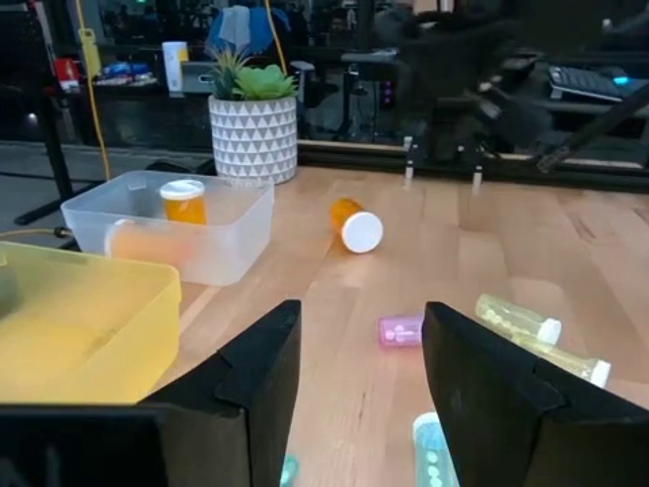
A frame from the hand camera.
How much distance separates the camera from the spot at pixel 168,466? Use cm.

About 3.8 cm.

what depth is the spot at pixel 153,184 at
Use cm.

About 51.2 cm.

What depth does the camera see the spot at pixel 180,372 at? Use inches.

About 12.4 in.

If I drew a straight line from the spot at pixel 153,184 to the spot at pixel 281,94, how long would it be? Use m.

About 0.237 m.

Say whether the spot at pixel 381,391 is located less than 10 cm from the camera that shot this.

No.

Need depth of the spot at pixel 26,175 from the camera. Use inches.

About 120.0 in.

